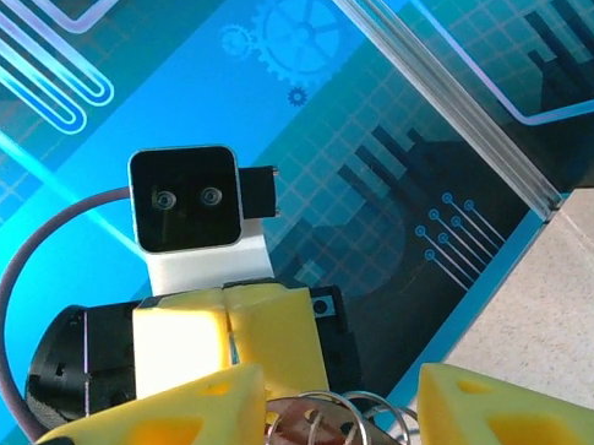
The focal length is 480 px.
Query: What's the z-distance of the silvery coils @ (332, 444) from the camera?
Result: about 10.4 centimeters
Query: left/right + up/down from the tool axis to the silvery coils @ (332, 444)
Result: left: 0.2 centimeters and down: 2.0 centimeters
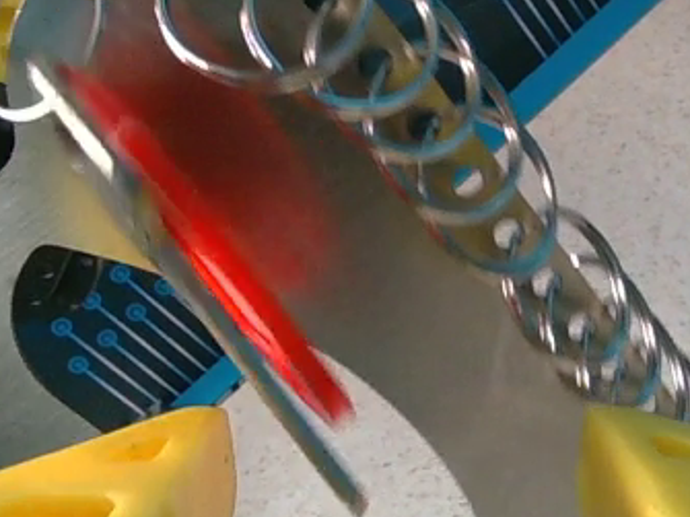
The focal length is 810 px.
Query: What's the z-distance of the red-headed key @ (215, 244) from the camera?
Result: about 8.3 centimeters
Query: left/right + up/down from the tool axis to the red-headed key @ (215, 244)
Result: left: 2.0 centimeters and up: 2.7 centimeters
